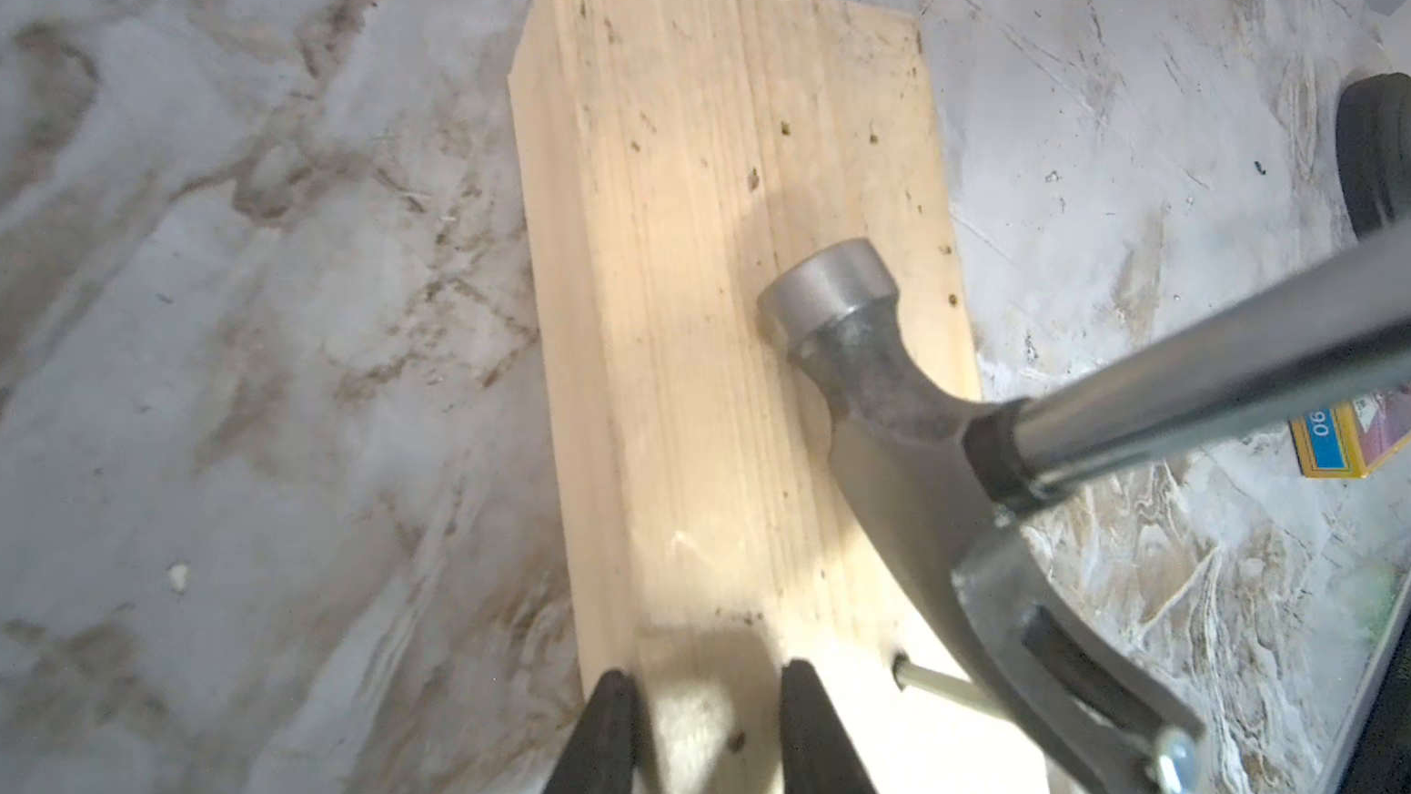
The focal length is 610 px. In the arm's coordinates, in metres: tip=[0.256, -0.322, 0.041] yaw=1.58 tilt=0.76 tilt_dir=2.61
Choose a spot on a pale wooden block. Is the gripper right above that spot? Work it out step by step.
Pale wooden block: at (692, 178)
Going straight down, the gripper lands at: (704, 697)
Gap right in the image ≈ -0.003 m
Gap up in the image ≈ 0.079 m
Image right, in the arm's axes = (cos(yaw), sin(yaw)) = (cos(1.58), sin(1.58)) = (-0.009, 1.000)
Image up, in the arm's axes = (-sin(yaw), cos(yaw)) = (-1.000, -0.009)
Move = gap right * image right + gap up * image up = -0.003 * (-0.009, 1.000) + 0.079 * (-1.000, -0.009) = (-0.079, -0.004) m
Target = tip + move = (0.256, -0.322) + (-0.079, -0.004) = (0.177, -0.326) m
Distance to move = sqrt((-0.079)^2 + (-0.004)^2) = 0.079 m
Lined up (within 0.02 m)? 0.079 >= 0.02, so no
